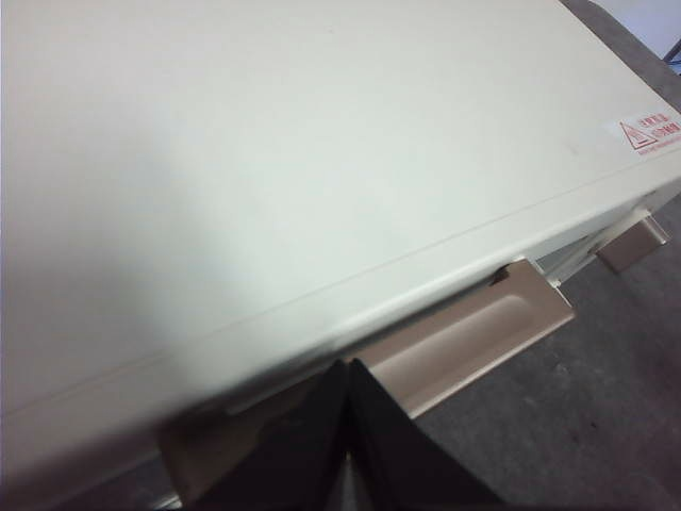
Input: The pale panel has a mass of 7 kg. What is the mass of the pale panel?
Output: 7 kg
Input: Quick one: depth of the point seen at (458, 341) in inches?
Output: 5.8 inches
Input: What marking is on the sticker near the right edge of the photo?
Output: A red warning triangle with red writing
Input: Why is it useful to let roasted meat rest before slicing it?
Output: Resting helps the meat hold on to more of its juices when it is cut.
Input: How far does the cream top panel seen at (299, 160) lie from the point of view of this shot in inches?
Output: 6.2 inches
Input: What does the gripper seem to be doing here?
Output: It seems to be reaching toward the brownish metal part under the edge of the pale panel, though the exact task isn't clear.
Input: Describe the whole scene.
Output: A large, smooth, pale panel fills the upper part of the view, with a small warning sticker at its right end. Below its edge are brownish metal parts above a dark grey surface. Dark gripper fingers reach in from the bottom.
